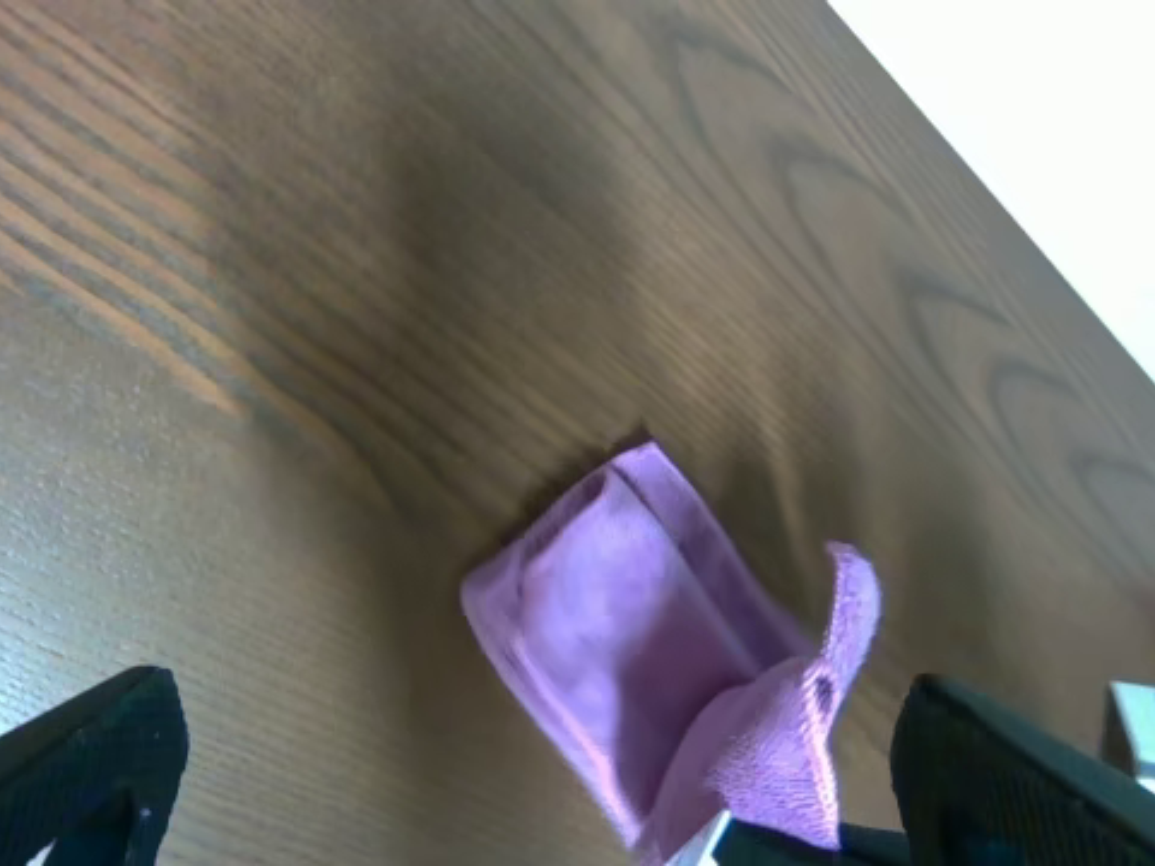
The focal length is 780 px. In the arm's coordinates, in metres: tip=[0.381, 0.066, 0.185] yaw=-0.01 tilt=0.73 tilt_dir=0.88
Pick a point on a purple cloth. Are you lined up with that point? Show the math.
Purple cloth: at (672, 681)
Going straight down, the gripper lands at: (242, 575)
Gap right in the image ~ 0.171 m
Gap up in the image ~ -0.048 m
Image right, in the arm's axes = (cos(yaw), sin(yaw)) = (cos(-0.01), sin(-0.01)) = (1.000, -0.010)
Image up, in the arm's axes = (-sin(yaw), cos(yaw)) = (0.010, 1.000)
Move = gap right * image right + gap up * image up = 0.171 * (1.000, -0.010) + (-0.048) * (0.010, 1.000) = (0.171, -0.050) m
New position = tip + move = (0.381, 0.066) + (0.171, -0.050) = (0.552, 0.016) m
Distance to move = sqrt(0.171**2 + (-0.050)**2) = 0.178 m
Lined up (within 0.02 m)? 0.178 >= 0.02, so no
